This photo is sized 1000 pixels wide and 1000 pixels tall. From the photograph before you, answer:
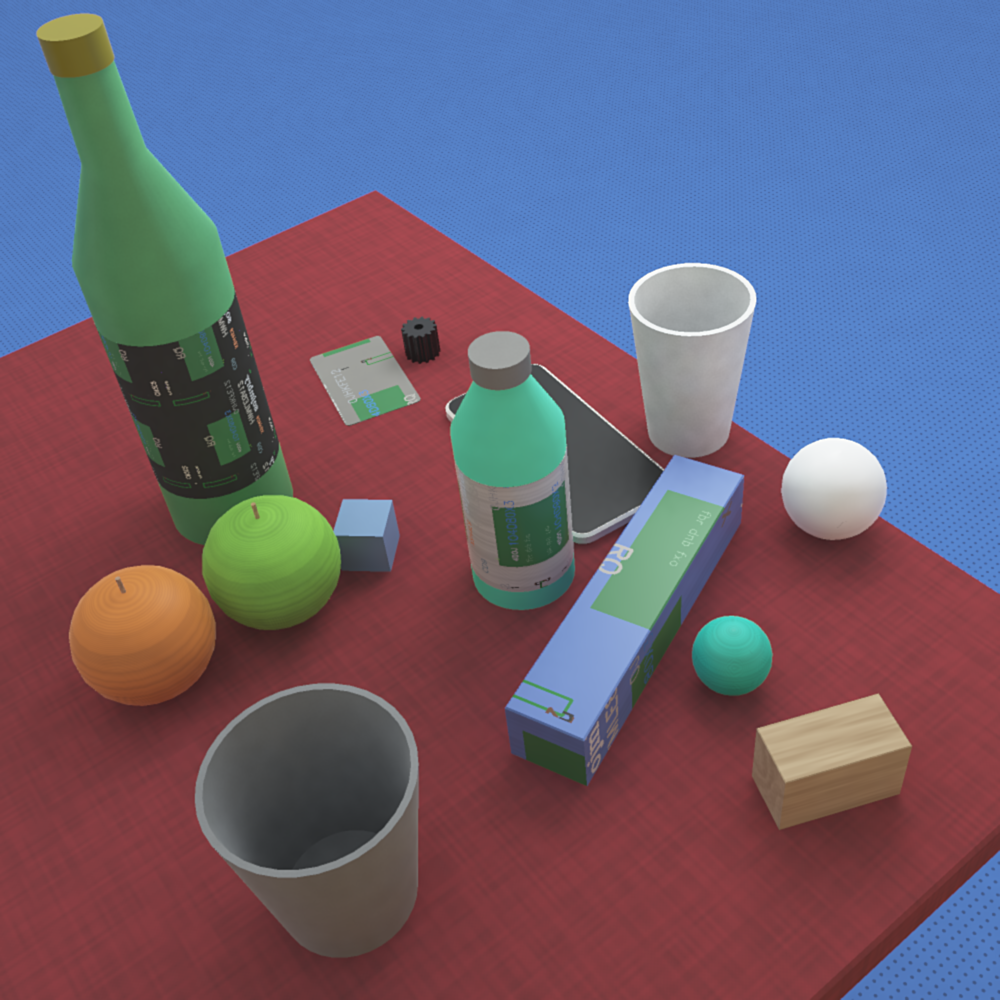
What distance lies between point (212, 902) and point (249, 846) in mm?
55

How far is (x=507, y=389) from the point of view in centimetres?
57.3

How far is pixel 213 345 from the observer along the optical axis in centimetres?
63.0

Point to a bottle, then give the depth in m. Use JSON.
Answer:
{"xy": [513, 478], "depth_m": 0.591}

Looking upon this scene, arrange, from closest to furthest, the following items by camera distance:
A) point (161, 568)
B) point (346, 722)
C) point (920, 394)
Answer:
point (346, 722) → point (161, 568) → point (920, 394)

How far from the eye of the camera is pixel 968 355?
177.1cm

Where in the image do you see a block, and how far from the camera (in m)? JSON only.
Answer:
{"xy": [830, 761], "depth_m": 0.527}

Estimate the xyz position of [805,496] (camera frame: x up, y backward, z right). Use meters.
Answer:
(0.002, -0.646, 0.167)

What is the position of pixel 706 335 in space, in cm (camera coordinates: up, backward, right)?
(9.2, -66.0, 11.5)

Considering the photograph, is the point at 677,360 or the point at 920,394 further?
the point at 920,394

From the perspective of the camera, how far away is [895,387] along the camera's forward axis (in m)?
1.734

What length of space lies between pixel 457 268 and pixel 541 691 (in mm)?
443

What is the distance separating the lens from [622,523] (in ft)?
2.285

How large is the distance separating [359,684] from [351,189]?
182.8 centimetres

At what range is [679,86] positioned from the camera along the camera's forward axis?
2.496m

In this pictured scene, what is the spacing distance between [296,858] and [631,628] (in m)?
0.195

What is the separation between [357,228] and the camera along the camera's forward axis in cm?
97.3

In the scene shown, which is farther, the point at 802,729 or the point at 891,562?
the point at 891,562

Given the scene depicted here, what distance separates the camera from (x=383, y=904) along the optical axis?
49.7cm
